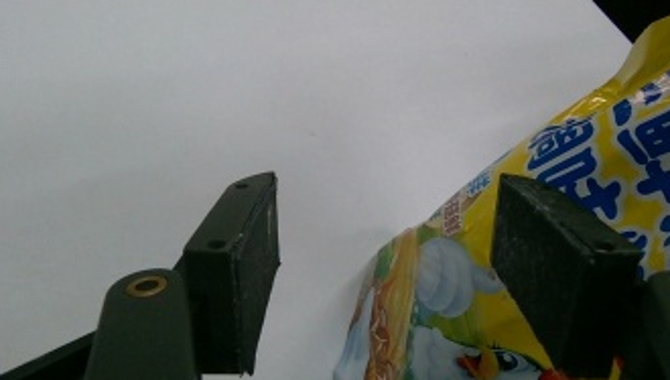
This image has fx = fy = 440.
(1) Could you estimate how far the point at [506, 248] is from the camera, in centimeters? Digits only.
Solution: 9.6
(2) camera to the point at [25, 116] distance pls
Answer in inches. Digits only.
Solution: 7.6
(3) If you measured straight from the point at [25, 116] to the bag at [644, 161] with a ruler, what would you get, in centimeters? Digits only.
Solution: 22.8
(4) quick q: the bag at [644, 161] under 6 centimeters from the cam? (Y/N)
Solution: N
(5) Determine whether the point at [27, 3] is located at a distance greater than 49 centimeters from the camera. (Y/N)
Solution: N
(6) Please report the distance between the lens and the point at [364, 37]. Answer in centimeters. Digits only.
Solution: 32.5
